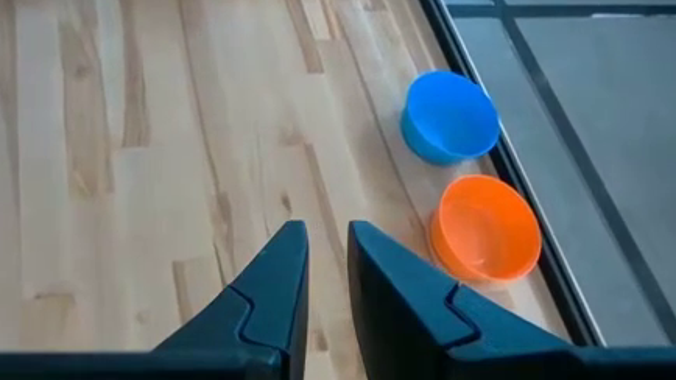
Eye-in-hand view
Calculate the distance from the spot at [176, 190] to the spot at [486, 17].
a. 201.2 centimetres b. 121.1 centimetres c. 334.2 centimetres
a
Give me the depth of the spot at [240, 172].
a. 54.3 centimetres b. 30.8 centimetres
a
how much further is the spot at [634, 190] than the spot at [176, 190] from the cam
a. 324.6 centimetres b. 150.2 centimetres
b
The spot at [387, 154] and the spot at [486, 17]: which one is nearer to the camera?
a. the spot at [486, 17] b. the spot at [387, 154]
b
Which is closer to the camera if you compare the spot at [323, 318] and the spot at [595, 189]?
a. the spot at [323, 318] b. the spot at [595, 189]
a
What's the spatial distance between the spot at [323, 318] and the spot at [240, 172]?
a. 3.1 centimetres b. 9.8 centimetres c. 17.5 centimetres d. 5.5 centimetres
c
